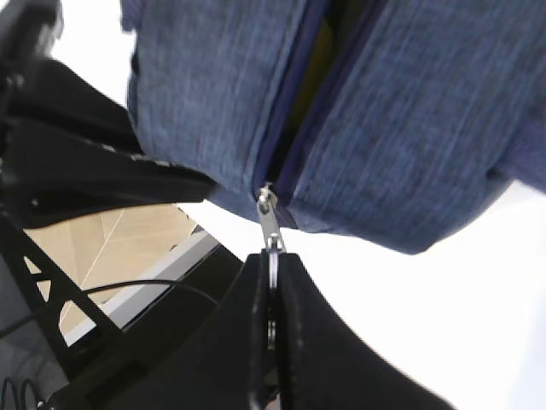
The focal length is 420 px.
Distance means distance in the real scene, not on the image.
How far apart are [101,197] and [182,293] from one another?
559mm

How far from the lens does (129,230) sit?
134.4 centimetres

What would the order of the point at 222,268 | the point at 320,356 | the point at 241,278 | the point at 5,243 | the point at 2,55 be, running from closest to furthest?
the point at 320,356, the point at 241,278, the point at 2,55, the point at 5,243, the point at 222,268

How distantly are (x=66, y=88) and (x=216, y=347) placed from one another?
0.159 m

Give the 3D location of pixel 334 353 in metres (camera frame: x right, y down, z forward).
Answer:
(0.010, 0.028, 0.071)

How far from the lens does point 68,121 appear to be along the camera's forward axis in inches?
7.36

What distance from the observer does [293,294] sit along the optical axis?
0.300 feet

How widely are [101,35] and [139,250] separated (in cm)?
102.9

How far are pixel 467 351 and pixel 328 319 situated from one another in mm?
275

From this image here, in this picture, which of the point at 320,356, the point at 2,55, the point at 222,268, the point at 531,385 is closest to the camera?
the point at 320,356

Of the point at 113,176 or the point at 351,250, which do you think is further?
the point at 351,250

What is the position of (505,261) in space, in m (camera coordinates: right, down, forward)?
(0.161, 0.050, 0.294)

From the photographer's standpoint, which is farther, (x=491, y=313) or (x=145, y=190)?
(x=491, y=313)

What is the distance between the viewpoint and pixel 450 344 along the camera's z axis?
311 mm

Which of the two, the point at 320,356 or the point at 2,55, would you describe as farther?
the point at 2,55

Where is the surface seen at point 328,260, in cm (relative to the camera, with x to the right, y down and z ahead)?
(4.4, 5.8, 34.1)

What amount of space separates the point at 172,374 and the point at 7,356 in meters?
0.578

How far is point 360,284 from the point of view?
13.09 inches

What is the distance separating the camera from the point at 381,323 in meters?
0.328

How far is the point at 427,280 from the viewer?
31.4 centimetres

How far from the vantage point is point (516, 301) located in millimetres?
293

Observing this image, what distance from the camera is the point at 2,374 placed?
52.1 cm

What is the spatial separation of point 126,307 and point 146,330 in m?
0.097
